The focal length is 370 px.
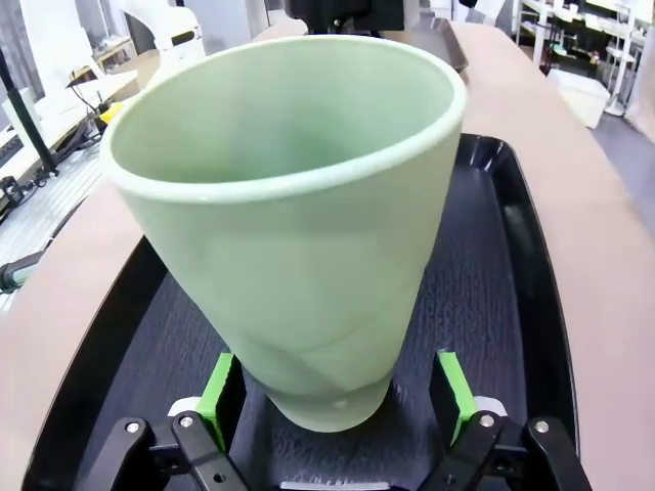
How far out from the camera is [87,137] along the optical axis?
758mm

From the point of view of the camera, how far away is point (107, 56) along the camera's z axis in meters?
2.477

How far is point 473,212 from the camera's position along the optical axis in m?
0.282

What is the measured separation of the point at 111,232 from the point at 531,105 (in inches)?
20.61

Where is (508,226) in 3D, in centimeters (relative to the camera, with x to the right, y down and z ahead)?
(13.5, -2.1, 26.3)

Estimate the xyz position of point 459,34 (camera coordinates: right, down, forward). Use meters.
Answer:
(0.278, -0.483, 0.683)

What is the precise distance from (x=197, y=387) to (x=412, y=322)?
0.135 m

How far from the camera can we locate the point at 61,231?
326 mm

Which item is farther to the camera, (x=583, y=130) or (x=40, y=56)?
(x=40, y=56)

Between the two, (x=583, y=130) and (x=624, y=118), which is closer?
(x=583, y=130)

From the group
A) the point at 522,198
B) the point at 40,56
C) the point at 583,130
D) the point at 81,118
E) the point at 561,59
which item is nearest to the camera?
the point at 522,198

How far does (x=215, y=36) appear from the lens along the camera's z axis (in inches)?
141.39

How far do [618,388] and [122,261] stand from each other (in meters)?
0.385

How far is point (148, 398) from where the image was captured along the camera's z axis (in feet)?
0.640

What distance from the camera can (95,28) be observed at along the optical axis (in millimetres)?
2518

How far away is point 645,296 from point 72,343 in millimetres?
441

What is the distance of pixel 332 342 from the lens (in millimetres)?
98
